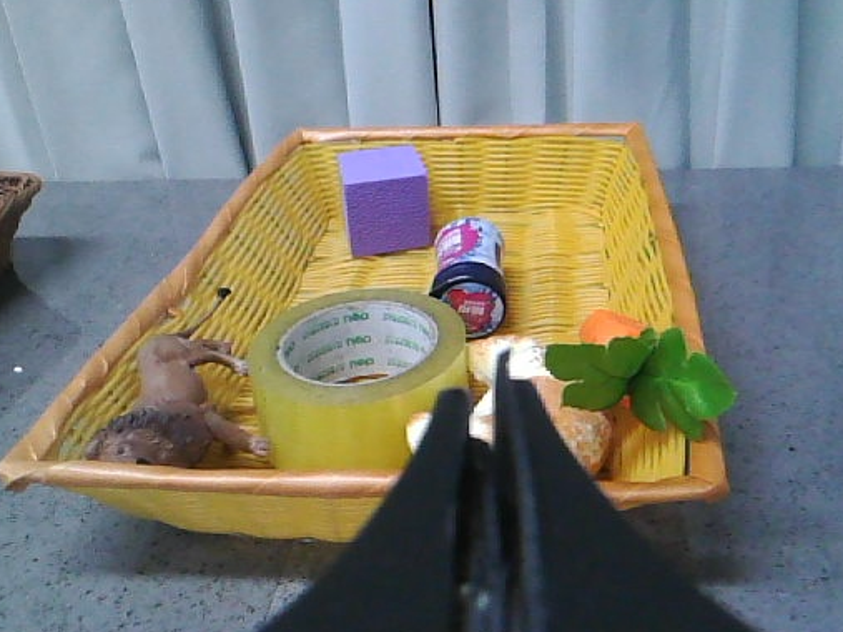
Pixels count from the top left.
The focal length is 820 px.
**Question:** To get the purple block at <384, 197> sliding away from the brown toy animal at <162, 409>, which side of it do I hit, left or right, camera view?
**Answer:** left

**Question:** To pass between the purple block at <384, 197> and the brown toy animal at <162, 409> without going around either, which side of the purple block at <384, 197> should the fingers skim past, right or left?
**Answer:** left

